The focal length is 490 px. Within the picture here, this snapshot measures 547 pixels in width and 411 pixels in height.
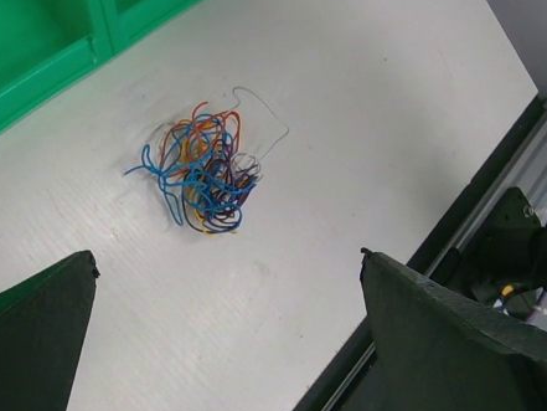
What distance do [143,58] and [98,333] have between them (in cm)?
23.1

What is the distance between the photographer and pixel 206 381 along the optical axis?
1.332 ft

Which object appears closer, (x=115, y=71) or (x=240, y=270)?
(x=115, y=71)

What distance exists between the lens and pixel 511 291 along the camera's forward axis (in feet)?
1.973

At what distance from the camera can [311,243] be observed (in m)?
0.479

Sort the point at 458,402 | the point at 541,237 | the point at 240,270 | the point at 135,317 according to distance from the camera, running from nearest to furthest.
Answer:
the point at 458,402 → the point at 135,317 → the point at 240,270 → the point at 541,237

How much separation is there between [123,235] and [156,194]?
4.5 centimetres

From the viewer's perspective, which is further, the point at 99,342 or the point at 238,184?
the point at 238,184

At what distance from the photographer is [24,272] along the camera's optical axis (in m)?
0.342

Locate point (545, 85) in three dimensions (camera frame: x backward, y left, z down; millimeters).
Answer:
(-760, -405, -180)

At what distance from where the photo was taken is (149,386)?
38.0cm

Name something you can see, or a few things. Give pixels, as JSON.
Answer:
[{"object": "cables", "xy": [201, 168]}]

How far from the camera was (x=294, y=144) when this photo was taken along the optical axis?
1.583ft

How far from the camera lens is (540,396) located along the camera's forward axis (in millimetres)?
67

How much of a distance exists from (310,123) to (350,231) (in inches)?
4.59

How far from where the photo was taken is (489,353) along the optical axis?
0.260ft

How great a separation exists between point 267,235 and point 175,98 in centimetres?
14.9

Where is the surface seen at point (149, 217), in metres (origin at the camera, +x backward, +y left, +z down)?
(-0.397, 0.103, 0.010)
